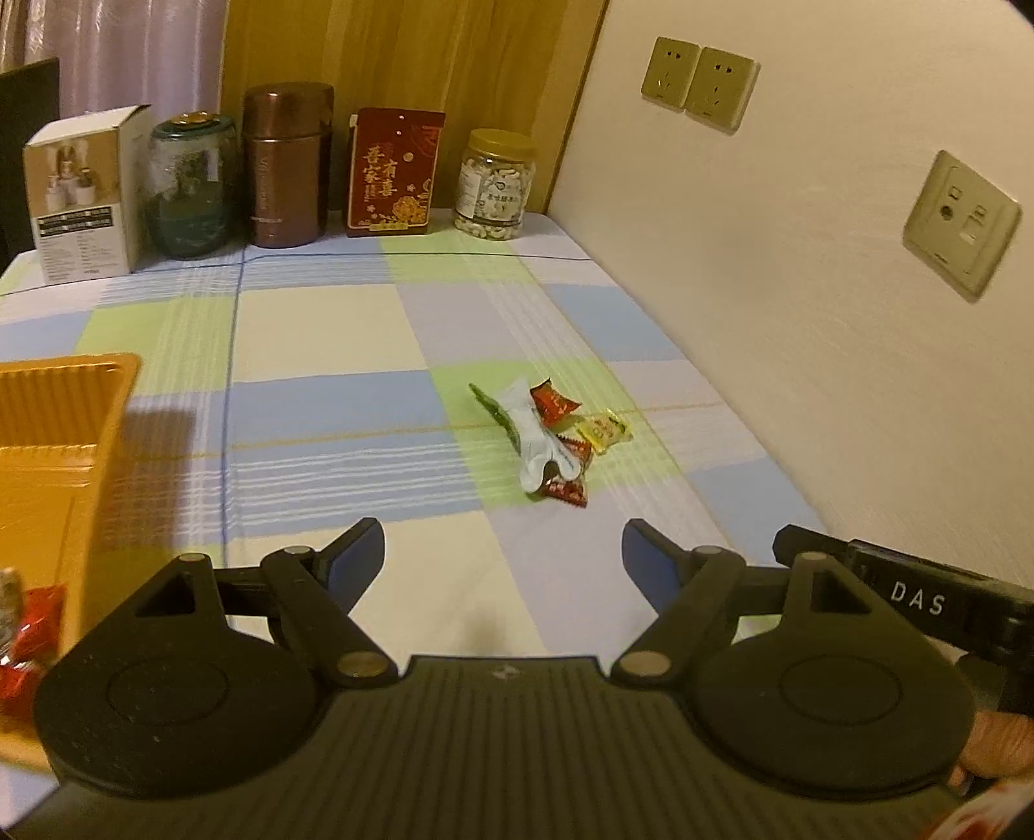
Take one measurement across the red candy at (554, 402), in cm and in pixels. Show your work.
Real span ≈ 3.5 cm
Edges: (541, 383), (564, 417)
Apparent span = √((564 - 541)² + (417 - 383)²) = 41 px
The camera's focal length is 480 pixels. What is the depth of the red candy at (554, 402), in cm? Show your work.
Distance = focal length × real span / apparent span = 480 × 3.5 / 41 = 41.0 cm
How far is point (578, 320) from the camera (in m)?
0.53
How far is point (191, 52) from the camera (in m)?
0.83
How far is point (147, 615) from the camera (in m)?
0.06
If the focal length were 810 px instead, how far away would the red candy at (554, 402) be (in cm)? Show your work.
Distance = focal length × real span / apparent span = 810 × 3.5 / 41 = 69.1 cm
